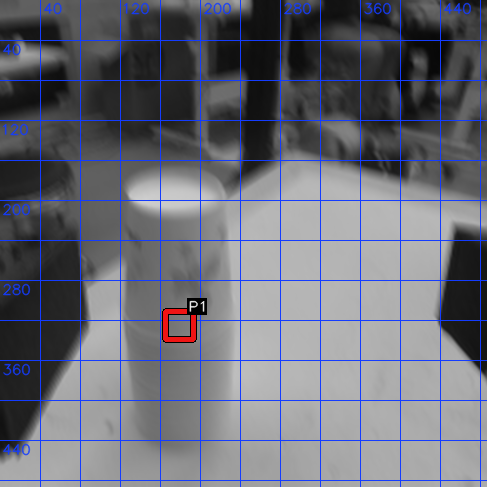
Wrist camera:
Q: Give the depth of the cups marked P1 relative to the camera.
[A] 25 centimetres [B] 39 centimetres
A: [A] 25 centimetres
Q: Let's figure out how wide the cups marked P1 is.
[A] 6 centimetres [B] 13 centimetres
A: [A] 6 centimetres
